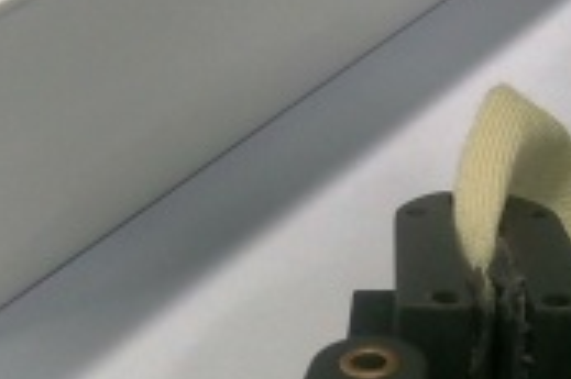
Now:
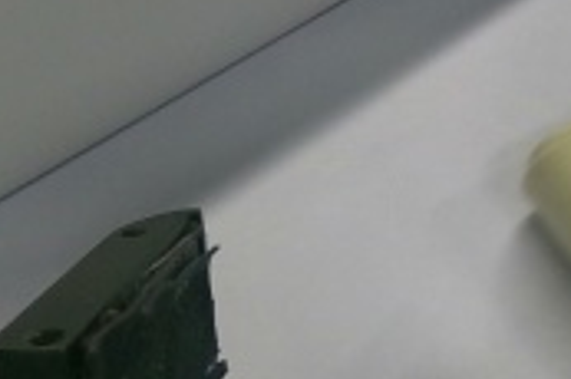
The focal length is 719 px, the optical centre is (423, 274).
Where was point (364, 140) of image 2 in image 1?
[386, 174]
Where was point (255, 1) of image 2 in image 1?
[294, 68]
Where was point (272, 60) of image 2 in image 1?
[308, 112]
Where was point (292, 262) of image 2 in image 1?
[333, 275]
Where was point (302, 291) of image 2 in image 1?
[342, 298]
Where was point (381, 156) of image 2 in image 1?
[400, 187]
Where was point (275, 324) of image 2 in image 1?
[323, 325]
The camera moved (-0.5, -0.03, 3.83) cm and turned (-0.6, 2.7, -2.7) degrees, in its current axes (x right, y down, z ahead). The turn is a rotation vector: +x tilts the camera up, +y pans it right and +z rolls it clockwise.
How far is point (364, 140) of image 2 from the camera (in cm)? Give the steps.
In image 1: (386, 174)
Lens distortion: small
With the camera's turn undone = (386, 174) rotated by (0.6, -2.7, 2.7) degrees = (357, 164)
Shift in y = 164 - 140 = 24 px
Pixels from centre = 164 - 274 = -110 px
Depth = (focal length · move down - pixels from centre · move ahead) / shift = (719 · (-0.03) - (-110) · 3.83) / 24 = (-21.57 - (-421.3)) / 24 = 399.73 / 24 = 16.7 cm
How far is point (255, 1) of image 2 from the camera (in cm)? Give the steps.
In image 1: (294, 68)
Lens distortion: small
With the camera's turn undone = (294, 68) rotated by (0.6, -2.7, 2.7) degrees = (268, 51)
Shift in y = 51 - 1 = 50 px
Pixels from centre = 51 - 274 = -223 px
Depth = (focal length · move down - pixels from centre · move ahead) / shift = (719 · (-0.03) - (-223) · 3.83) / 50 = (-21.57 - (-854.09)) / 50 = 832.52 / 50 = 16.7 cm
